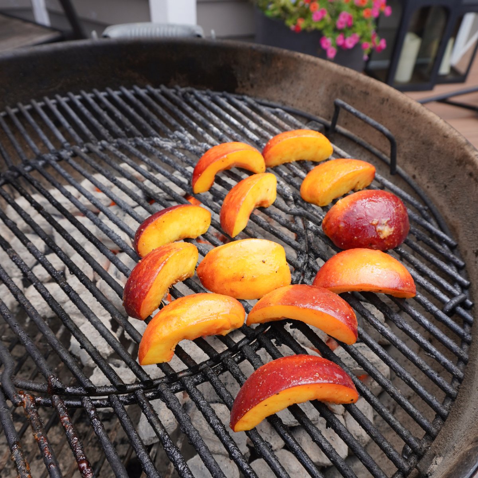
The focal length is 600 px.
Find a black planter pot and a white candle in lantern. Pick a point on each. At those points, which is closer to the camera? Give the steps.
Black planter pot: pixel (303, 42), depth ≈ 183.3 cm
White candle in lantern: pixel (408, 57), depth ≈ 204.2 cm
Depths: 183.3 < 204.2
Closer to the camera: black planter pot
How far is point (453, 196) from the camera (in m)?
1.110
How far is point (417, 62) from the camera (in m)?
2.103
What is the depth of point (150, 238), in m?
1.015
